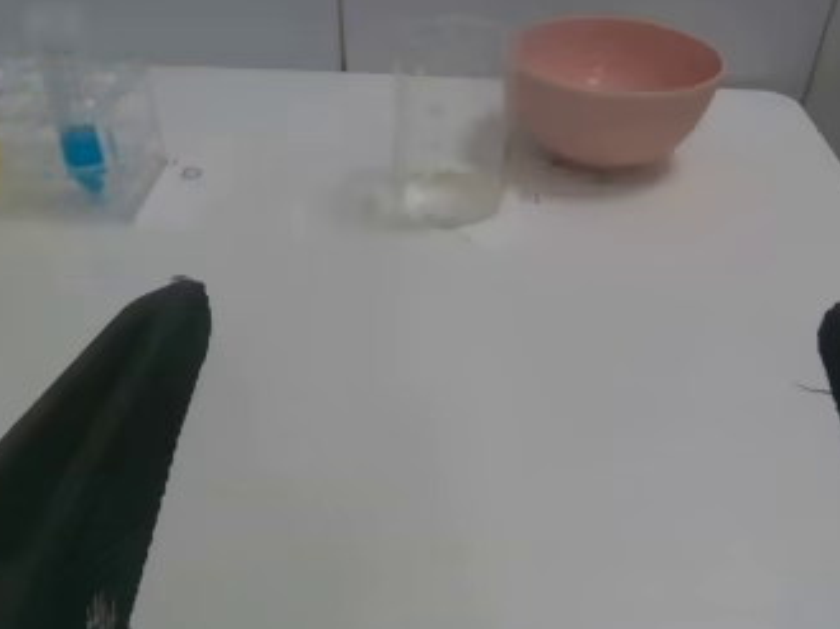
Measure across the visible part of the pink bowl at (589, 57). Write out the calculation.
True size ~ 12.6 cm
Opposite edges: (515, 92), (714, 92)
Size in pixels = 714 - 515 = 199 px
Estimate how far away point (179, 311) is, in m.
0.11
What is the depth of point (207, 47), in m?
0.70
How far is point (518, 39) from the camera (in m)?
0.58
